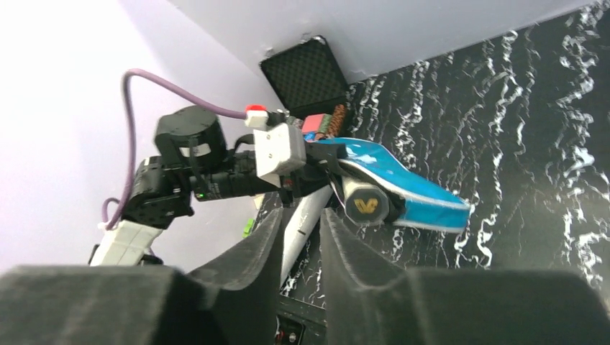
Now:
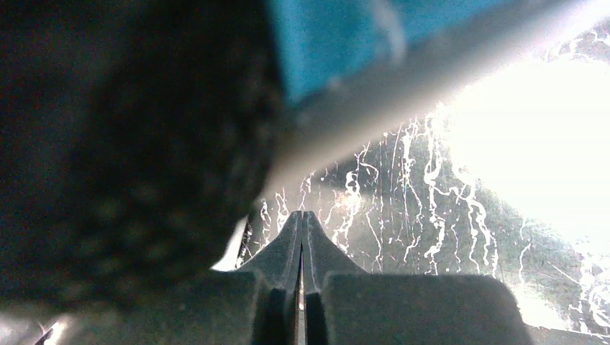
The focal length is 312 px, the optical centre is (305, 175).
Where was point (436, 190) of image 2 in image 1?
[462, 256]
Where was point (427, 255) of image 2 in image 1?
hidden
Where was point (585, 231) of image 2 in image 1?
hidden
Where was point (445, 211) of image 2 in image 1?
hidden
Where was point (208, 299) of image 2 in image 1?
on the gripper
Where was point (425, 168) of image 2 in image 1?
[456, 238]
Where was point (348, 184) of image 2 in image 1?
[395, 238]
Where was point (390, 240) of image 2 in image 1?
hidden
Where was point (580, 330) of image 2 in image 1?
out of view
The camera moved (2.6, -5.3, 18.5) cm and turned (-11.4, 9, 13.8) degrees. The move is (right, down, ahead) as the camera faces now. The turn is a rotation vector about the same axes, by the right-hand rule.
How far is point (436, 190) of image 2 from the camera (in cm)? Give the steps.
Same point in image 1: (462, 256)
Lens distortion: small
Without the rotation = (462, 256) rotated by (11.4, -9, -13.8) degrees = (409, 159)
Parallax in y = 159 − 190 = -31 px
Pixels from centre = 159 − 175 = -16 px
Depth = (focal length × move down − pixels from centre × move ahead) / parallax = (312 × (-5.3) − (-16) × 18.5) / (-31) = (-1653.6 − (-296)) / (-31) = -1357.6 / (-31) = 43.8 cm
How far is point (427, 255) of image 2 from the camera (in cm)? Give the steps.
Same point in image 1: hidden, so can't triangulate
Depth by eye ≈ 42.5 cm
